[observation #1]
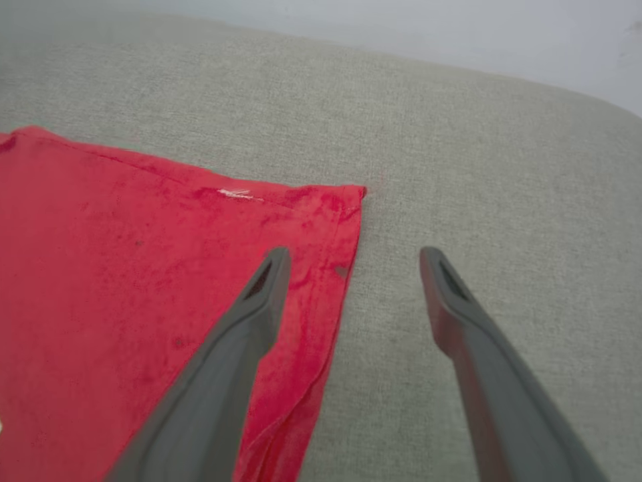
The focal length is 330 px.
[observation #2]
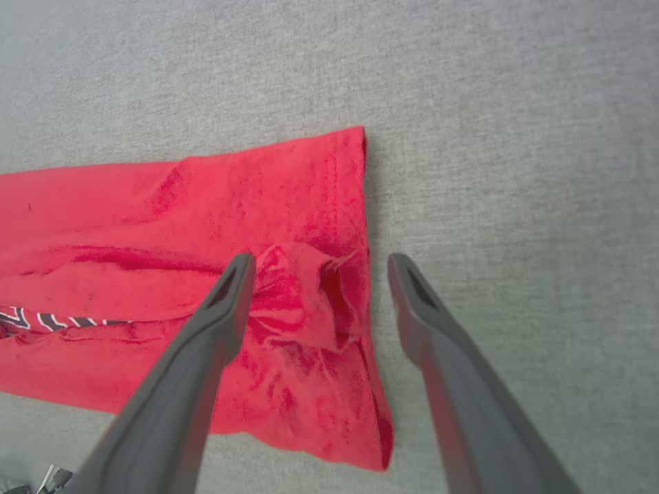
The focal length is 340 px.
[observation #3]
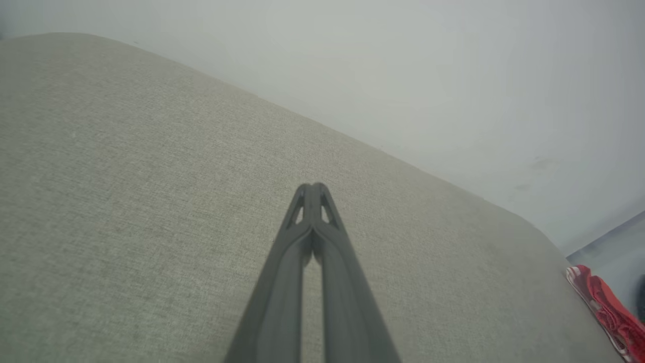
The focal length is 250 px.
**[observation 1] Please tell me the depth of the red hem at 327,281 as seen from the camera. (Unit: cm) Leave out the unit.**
18.0

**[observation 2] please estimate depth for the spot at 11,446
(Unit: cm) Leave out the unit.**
24.3

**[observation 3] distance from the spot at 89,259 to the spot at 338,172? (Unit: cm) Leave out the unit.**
26.3

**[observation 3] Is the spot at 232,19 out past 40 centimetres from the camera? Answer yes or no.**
Yes.

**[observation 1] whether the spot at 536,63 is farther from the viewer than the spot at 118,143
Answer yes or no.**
Yes.

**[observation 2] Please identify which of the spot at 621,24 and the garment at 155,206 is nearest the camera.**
spot at 621,24

